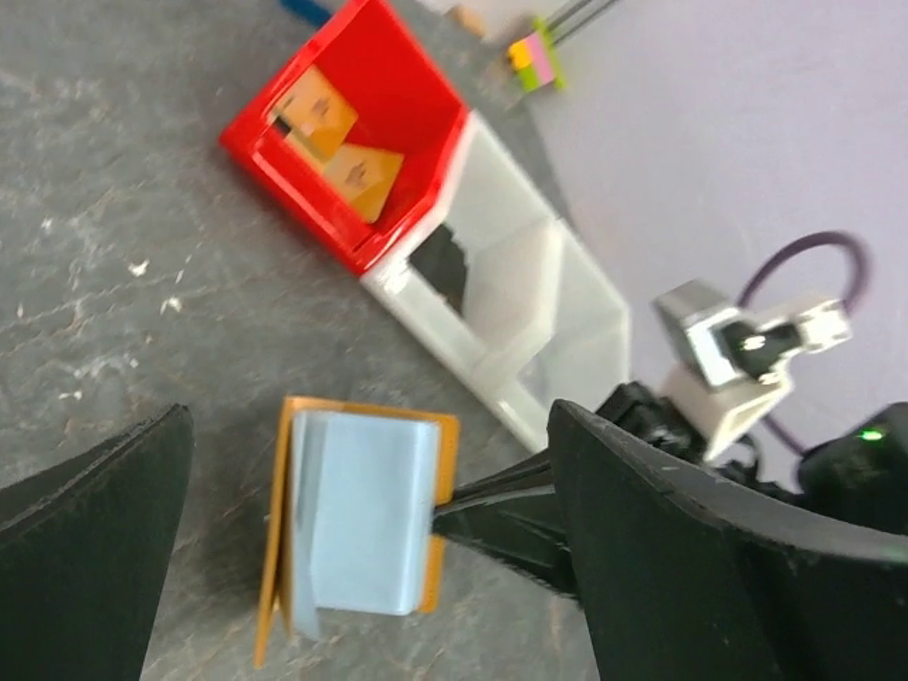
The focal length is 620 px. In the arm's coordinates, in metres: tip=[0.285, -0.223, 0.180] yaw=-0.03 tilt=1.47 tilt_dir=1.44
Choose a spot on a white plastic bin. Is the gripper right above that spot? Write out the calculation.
White plastic bin: pixel (532, 346)
Spot straight below the gripper: (98, 542)
Error right in the picture ≈ 0.246 m
Error up in the picture ≈ 0.160 m
Picture right, in the arm's axes = (cos(yaw), sin(yaw)) = (cos(-0.03), sin(-0.03)) = (1.000, -0.030)
Picture up, in the arm's axes = (-sin(yaw), cos(yaw)) = (0.030, 1.000)
Move = error right × picture right + error up × picture up = 0.246 × (1.000, -0.030) + 0.160 × (0.030, 1.000) = (0.251, 0.153) m
Goal = tip + move = (0.285, -0.223) + (0.251, 0.153) = (0.536, -0.070) m
Length of the move = √(0.251² + 0.153²) = 0.294 m
Lined up (within 0.02 m)? 0.294 ≥ 0.02, so no
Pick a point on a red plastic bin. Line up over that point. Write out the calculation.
Red plastic bin: pixel (373, 63)
Spot straight below the gripper: (98, 542)
Error right in the picture ≈ 0.104 m
Error up in the picture ≈ 0.360 m
Picture right, in the arm's axes = (cos(yaw), sin(yaw)) = (cos(-0.03), sin(-0.03)) = (1.000, -0.030)
Picture up, in the arm's axes = (-sin(yaw), cos(yaw)) = (0.030, 1.000)
Move = error right × picture right + error up × picture up = 0.104 × (1.000, -0.030) + 0.360 × (0.030, 1.000) = (0.115, 0.357) m
Goal = tip + move = (0.285, -0.223) + (0.115, 0.357) = (0.400, 0.134) m
Length of the move = √(0.115² + 0.357²) = 0.375 m
Already lined up (within 0.02 m)? 0.375 ≥ 0.02, so no
